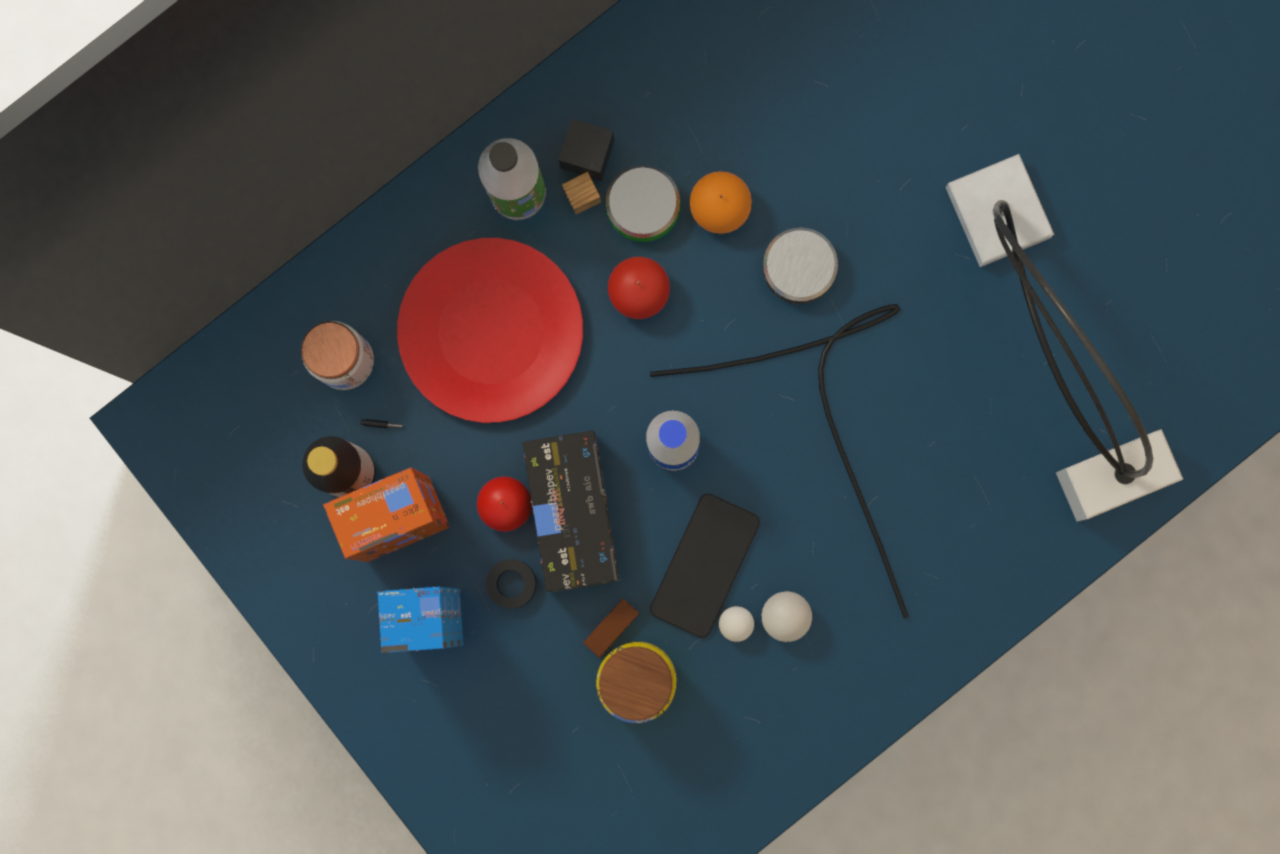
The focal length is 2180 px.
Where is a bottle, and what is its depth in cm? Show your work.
Position in the image: (512, 178)
Edge pixels: (485, 187), (539, 169)
Apparent size = √((539 − 485)² + (187 − 169)²) = 57 px
Real size ≈ 6.3 cm
Depth = focal length × real size ÷ apparent size = 2180 × 6.3 ÷ 57 = 240.9 cm
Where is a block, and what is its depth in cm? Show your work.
Position in the image: (611, 627)
Edge pixels: (591, 650), (630, 606)
Apparent size = √((630 − 591)² + (650 − 606)²) = 59 px
Real size ≈ 6.7 cm
Depth = focal length × real size ÷ apparent size = 2180 × 6.7 ÷ 59 = 247.6 cm
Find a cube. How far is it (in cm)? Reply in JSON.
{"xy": [581, 193], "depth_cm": 250.5}
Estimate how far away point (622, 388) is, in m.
2.518
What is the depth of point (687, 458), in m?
2.395
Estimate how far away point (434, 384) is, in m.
2.509
